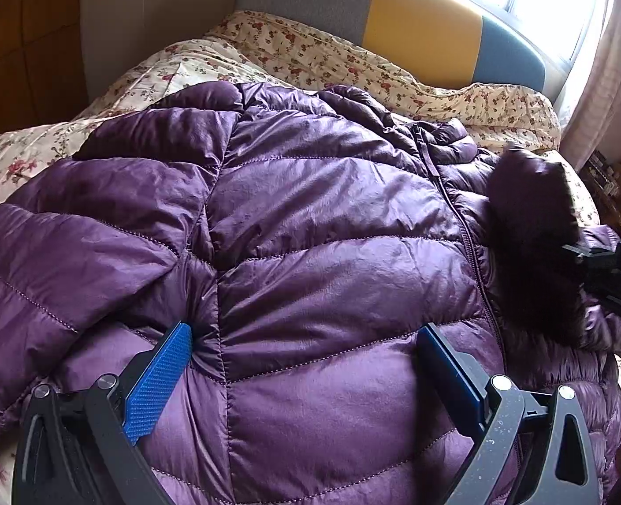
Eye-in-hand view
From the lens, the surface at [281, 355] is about 3.7in away.
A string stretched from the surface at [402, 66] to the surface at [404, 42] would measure 3.1in.
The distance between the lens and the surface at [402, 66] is 24.1in.
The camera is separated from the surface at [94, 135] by 4.9in.
